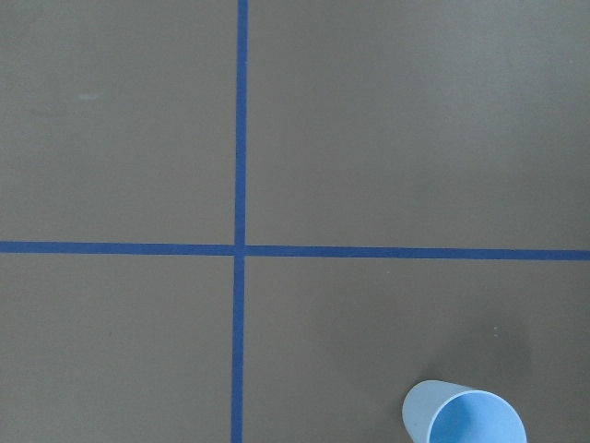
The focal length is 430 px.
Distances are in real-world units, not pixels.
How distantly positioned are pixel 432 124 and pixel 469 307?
7.17 inches

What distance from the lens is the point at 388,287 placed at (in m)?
0.40

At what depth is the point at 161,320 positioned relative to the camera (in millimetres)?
382

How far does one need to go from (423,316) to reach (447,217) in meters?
0.10

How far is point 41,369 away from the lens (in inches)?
14.55

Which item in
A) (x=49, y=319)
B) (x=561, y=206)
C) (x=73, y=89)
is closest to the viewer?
(x=49, y=319)

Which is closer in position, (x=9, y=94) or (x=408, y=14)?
(x=9, y=94)

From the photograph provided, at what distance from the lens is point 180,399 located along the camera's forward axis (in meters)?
0.38

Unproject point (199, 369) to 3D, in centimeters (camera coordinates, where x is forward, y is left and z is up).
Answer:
(38.0, 8.5, -13.0)

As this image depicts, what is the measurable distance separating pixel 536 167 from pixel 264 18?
31.0cm

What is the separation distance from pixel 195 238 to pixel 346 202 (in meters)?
0.14

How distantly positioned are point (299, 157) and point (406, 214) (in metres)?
0.12

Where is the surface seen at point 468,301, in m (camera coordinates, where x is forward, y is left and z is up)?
(0.408, -0.166, -0.074)

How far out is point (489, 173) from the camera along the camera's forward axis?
424 millimetres

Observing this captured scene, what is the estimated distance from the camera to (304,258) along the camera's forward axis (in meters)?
0.40

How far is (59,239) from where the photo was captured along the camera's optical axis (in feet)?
1.26

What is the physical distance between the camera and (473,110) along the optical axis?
0.43 metres

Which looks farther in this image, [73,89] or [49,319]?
[73,89]

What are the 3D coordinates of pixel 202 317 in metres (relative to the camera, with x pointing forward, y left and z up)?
(0.386, 0.083, -0.085)

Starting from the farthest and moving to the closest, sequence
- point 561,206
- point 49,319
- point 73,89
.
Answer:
point 561,206
point 73,89
point 49,319

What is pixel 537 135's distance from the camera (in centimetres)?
43.3

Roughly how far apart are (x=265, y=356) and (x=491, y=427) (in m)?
0.20

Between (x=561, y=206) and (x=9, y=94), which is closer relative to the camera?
(x=9, y=94)
